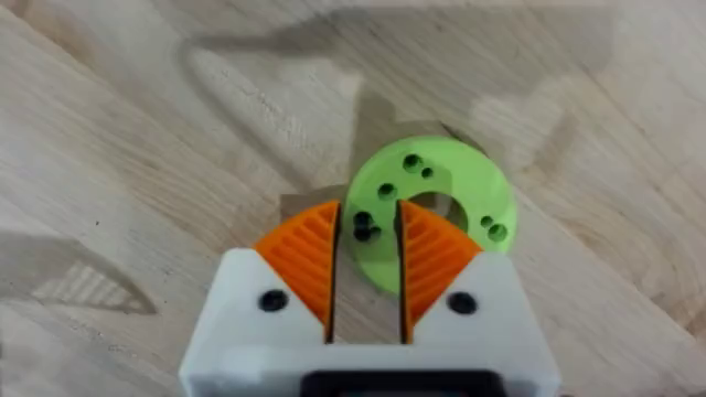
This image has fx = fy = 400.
distance from camera to the spot at [456, 220]: 22.2 centimetres
distance from camera to the spot at [191, 108]: 20.8 centimetres
distance from camera to the spot at [56, 355]: 25.3 centimetres
